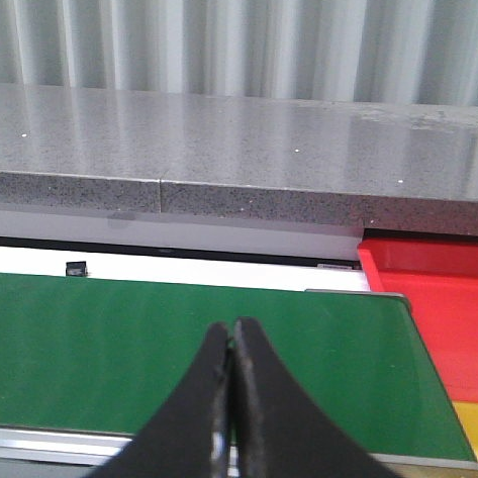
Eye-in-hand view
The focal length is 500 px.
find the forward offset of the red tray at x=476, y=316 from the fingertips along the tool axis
around 32.8 cm
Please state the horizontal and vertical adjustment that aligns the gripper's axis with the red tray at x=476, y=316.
right 23.3 cm, down 18.4 cm
